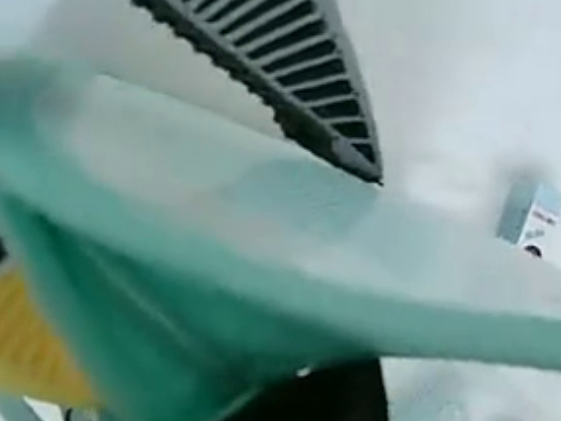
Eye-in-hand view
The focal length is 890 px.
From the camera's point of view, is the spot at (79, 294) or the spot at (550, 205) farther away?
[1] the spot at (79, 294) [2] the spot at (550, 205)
2
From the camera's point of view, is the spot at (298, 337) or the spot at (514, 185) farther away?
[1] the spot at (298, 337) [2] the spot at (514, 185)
2
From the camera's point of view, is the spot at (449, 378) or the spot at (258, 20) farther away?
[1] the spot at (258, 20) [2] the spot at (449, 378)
2
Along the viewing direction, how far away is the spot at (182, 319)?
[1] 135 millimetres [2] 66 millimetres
1
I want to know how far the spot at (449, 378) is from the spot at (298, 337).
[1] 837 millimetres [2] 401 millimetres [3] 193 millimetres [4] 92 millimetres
3
